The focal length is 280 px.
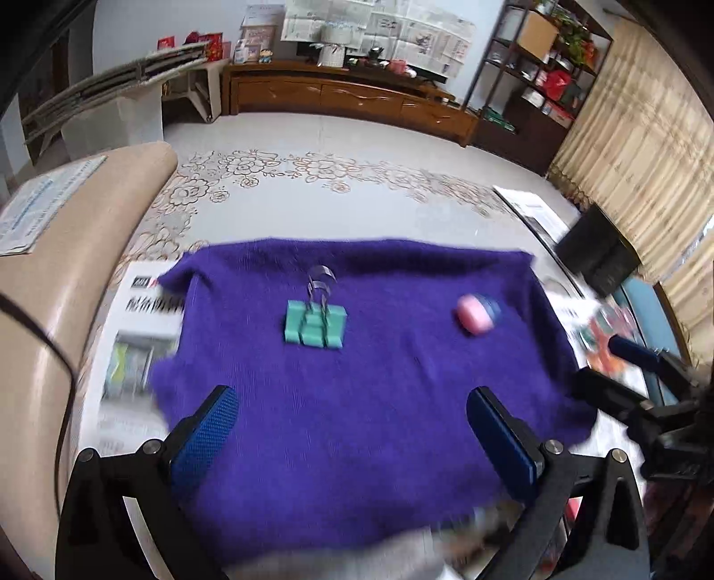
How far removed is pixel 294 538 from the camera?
11.2 cm

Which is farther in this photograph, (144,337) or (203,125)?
(203,125)

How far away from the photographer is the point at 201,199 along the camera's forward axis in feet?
0.87

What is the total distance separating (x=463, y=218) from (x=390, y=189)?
0.11m

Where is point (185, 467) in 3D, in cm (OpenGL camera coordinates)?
(-5.1, -4.7, -6.2)

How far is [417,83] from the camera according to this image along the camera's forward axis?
1314 millimetres

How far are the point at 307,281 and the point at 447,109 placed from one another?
2.01m

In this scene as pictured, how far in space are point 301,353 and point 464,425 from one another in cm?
13.1

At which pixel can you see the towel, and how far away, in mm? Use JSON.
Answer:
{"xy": [357, 446], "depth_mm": 160}

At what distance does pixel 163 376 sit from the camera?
0.410ft

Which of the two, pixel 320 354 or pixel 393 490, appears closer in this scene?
pixel 393 490

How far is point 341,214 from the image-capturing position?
285 mm

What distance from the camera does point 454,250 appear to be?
237mm

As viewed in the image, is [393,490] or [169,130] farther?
[169,130]

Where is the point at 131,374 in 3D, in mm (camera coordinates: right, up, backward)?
(-165, -48, -152)

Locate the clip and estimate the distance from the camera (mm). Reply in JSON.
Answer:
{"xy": [316, 329], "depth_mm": 189}

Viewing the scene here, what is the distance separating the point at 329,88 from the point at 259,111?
0.48 meters

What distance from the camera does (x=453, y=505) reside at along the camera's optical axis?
13.8 centimetres

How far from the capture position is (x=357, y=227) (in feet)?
0.92

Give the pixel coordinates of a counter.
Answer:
[112, 357]
